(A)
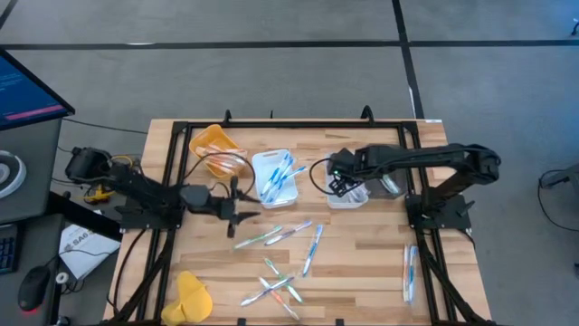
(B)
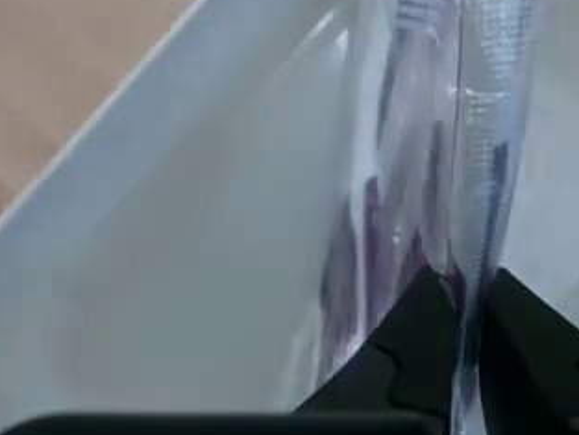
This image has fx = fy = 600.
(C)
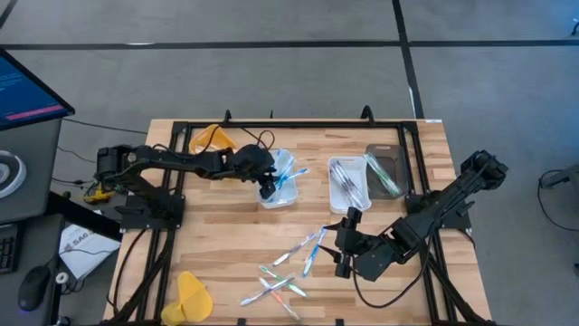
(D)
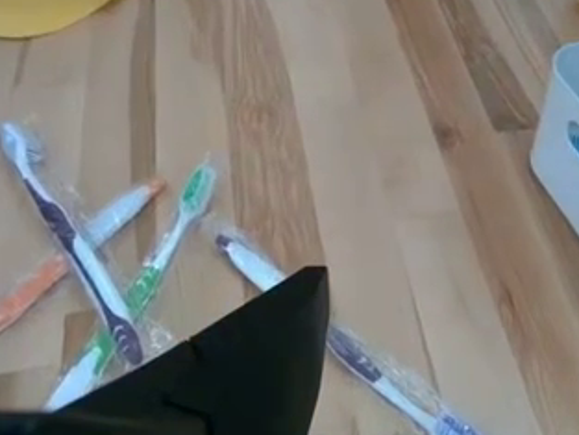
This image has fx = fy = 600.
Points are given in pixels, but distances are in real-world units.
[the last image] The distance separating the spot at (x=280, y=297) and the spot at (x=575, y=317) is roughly 28 cm.
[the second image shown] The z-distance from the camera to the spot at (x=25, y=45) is 20 cm.
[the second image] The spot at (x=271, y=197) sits 20 cm from the camera.
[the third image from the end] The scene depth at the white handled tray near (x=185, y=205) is 20 cm.
